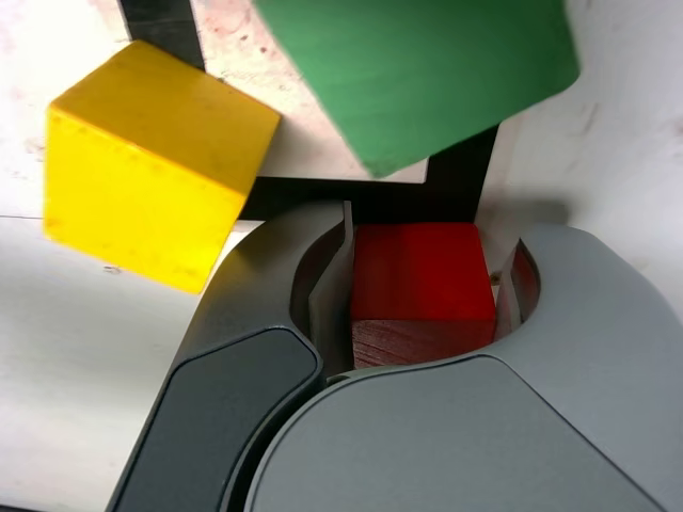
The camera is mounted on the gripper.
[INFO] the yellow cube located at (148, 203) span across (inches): 1.6
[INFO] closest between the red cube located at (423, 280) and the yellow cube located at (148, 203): yellow cube
